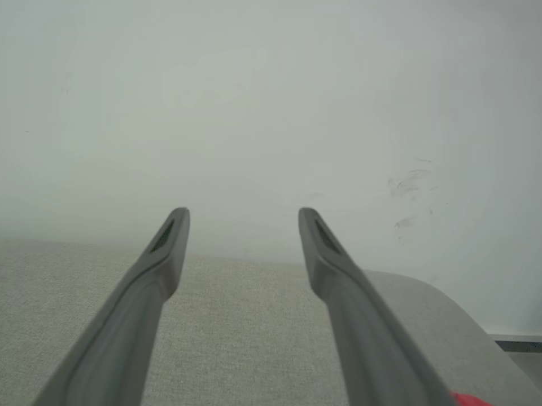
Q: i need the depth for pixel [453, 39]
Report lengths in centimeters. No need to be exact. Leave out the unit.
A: 53
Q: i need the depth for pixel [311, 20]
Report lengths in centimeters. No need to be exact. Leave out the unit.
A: 51
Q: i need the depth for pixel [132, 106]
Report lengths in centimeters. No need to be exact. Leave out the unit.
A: 53
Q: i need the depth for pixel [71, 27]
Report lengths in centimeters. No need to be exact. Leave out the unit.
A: 48
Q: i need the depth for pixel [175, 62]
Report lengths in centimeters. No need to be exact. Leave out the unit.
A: 51
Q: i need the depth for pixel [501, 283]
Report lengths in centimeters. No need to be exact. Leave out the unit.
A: 74
